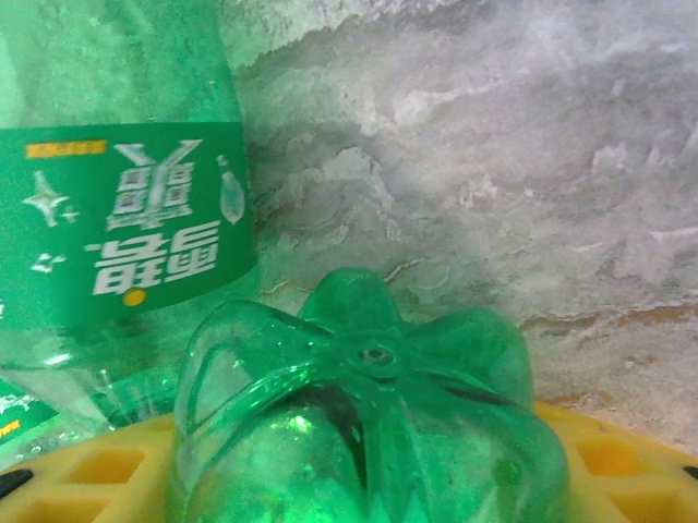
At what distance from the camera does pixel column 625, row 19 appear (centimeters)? 6.3 cm
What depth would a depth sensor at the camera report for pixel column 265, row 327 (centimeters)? 7.3 cm
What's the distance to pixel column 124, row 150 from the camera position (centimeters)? 7.3 cm
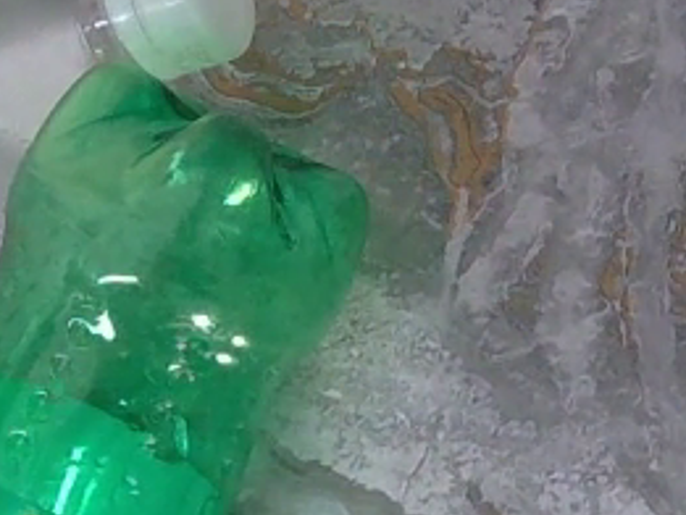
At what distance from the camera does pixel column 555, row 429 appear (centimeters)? 18.7 cm
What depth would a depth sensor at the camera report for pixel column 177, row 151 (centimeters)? 16.5 cm
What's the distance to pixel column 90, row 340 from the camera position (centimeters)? 16.4 cm
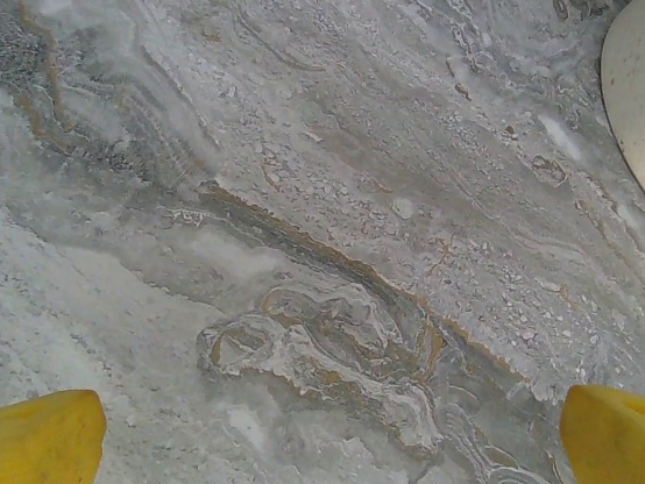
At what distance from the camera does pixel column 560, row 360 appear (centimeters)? 21.1 cm
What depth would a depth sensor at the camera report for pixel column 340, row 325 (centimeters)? 18.7 cm
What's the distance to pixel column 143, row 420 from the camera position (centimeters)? 15.7 cm
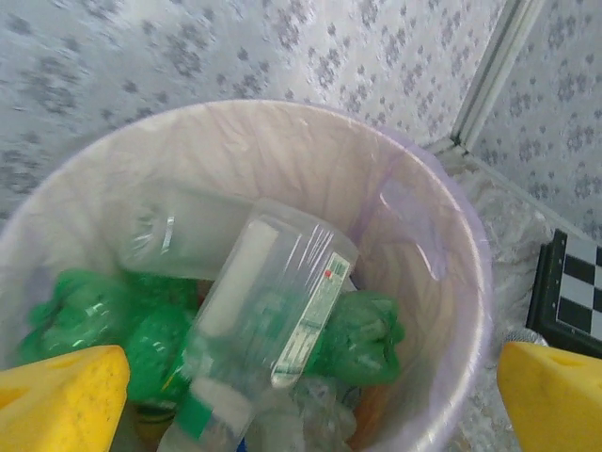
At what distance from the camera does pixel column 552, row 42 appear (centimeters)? 58.3 cm
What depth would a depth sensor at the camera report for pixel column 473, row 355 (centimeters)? 16.8 cm
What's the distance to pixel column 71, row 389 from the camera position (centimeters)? 7.4 cm
